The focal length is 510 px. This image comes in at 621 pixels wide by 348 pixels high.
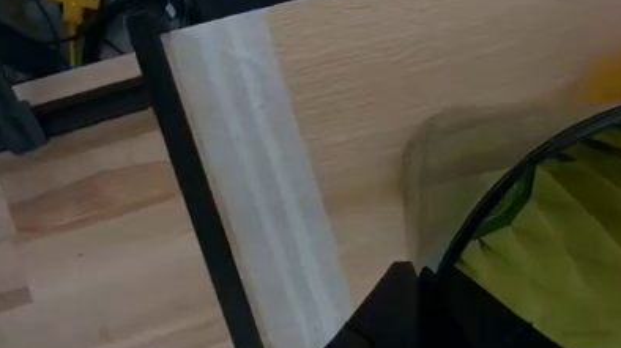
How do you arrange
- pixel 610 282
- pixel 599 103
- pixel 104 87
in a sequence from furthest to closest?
pixel 104 87 > pixel 599 103 > pixel 610 282

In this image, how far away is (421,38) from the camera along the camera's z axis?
241mm

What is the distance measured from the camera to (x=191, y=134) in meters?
0.230

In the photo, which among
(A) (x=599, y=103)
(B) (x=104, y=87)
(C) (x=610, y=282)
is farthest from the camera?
(B) (x=104, y=87)

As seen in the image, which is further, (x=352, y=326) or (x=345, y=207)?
(x=345, y=207)

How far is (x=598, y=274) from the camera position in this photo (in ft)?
0.435

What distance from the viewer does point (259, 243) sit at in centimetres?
24.2

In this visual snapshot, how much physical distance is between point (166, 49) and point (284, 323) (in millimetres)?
134

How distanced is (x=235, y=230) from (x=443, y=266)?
0.521ft

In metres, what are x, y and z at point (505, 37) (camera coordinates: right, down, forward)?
(0.094, -0.066, 0.240)

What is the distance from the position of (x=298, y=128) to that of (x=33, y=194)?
243 mm

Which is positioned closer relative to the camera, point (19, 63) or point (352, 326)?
point (352, 326)

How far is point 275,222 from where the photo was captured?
9.52 inches

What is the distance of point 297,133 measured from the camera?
0.796ft

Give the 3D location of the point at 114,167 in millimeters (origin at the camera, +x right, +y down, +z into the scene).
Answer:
(-139, -4, 390)

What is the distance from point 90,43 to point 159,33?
3.391ft

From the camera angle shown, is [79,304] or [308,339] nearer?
[308,339]

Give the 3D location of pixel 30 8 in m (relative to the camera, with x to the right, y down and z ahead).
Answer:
(-0.572, -0.340, 1.155)

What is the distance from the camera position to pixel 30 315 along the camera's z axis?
389 mm

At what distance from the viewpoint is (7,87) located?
0.361m

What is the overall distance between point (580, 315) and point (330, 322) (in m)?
0.133

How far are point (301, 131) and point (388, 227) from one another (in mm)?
61

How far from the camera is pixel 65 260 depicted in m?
0.389
